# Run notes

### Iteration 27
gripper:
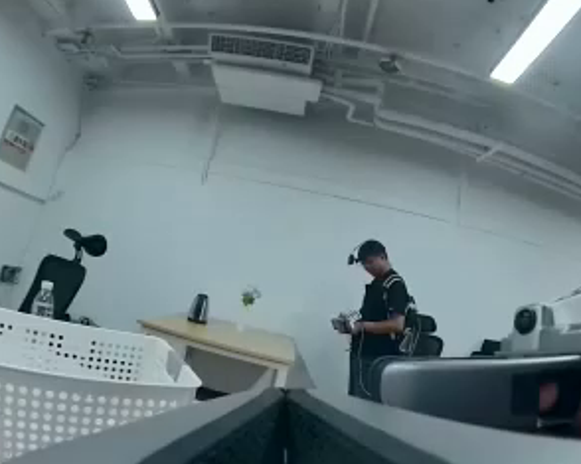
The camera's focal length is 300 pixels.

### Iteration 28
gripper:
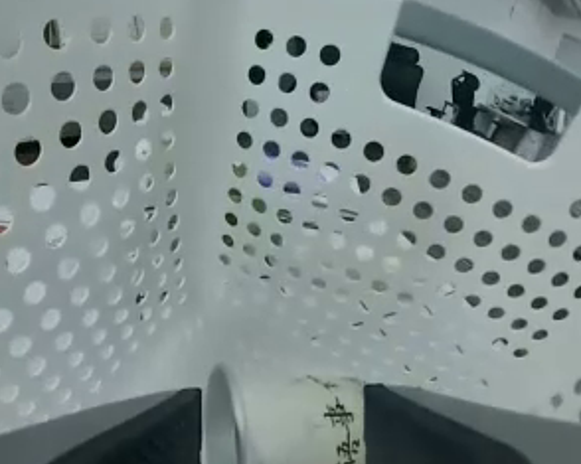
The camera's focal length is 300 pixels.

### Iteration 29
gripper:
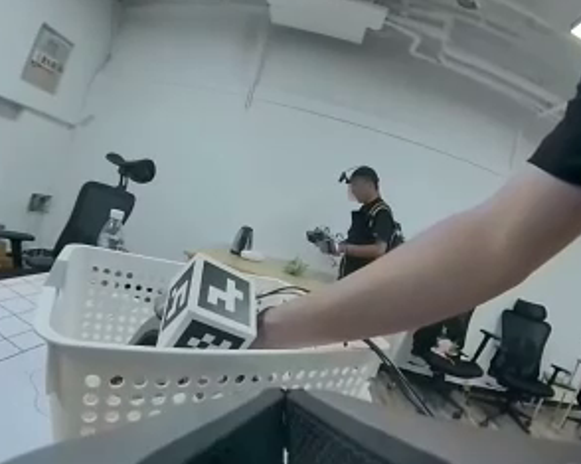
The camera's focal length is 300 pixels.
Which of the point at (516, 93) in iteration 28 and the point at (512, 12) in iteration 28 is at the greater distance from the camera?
point at (516, 93) in iteration 28
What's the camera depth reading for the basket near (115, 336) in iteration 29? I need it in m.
0.37
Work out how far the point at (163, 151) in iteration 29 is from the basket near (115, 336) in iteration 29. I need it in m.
2.73
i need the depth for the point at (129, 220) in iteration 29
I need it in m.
2.75
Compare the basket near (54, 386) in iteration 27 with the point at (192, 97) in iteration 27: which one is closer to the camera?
basket near (54, 386) in iteration 27
